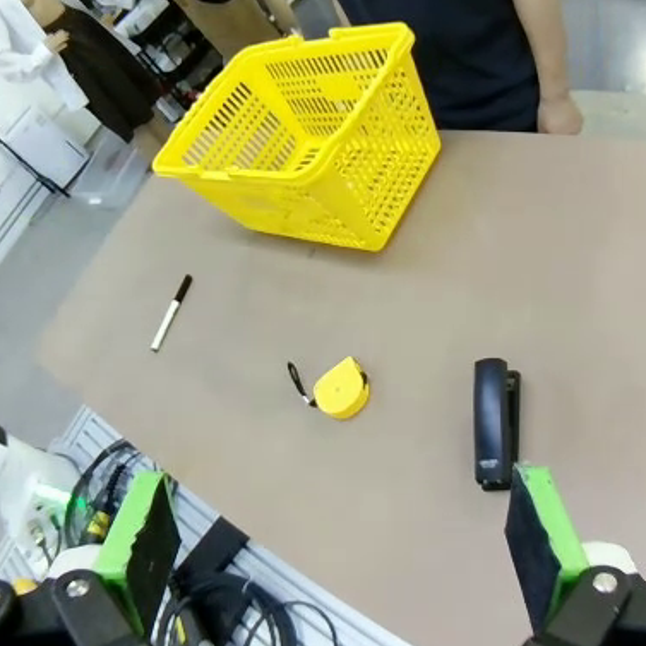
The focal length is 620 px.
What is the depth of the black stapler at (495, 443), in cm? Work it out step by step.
Real size ≈ 11.8 cm
Endpoints: (494, 489), (497, 359)
Apparent size = √((497 - 494)² + (489 - 359)²) = 130 px
Distance = focal length × real size / apparent size = 620 × 11.8 / 130 = 56.3 cm
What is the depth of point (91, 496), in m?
1.034
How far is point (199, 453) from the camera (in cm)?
76.2
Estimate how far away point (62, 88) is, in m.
2.182
